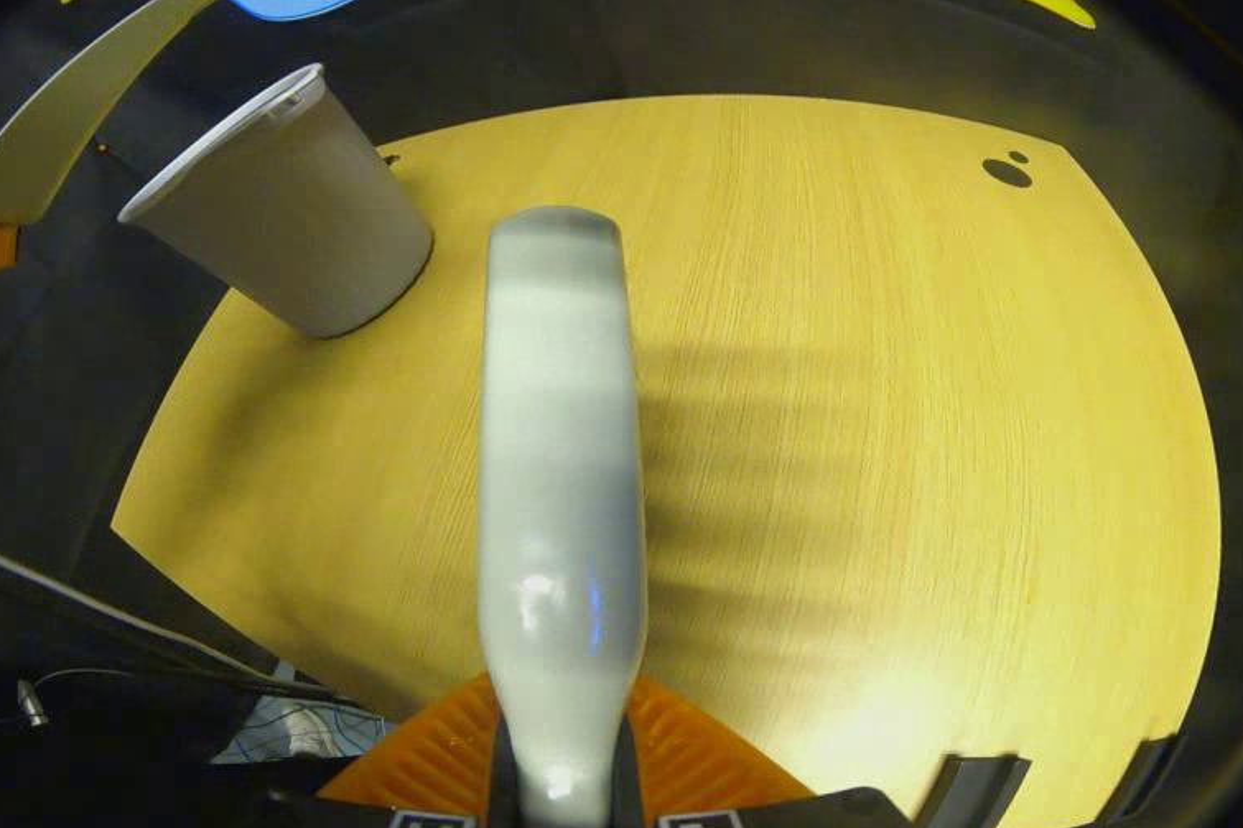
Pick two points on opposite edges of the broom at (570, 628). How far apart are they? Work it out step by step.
Real size ≈ 3.5 cm
Endpoints: (478, 628), (646, 628)
Apparent size = 646 - 478 = 168 px
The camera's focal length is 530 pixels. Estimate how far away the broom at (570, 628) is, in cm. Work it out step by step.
Distance = focal length × real size / apparent size = 530 × 3.5 / 168 = 11.0 cm
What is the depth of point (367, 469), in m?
0.402
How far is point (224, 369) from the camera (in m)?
0.573
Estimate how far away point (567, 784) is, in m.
0.094
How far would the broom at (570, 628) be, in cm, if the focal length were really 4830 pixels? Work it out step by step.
Distance = focal length × real size / apparent size = 4830 × 3.5 / 168 = 100.6 cm
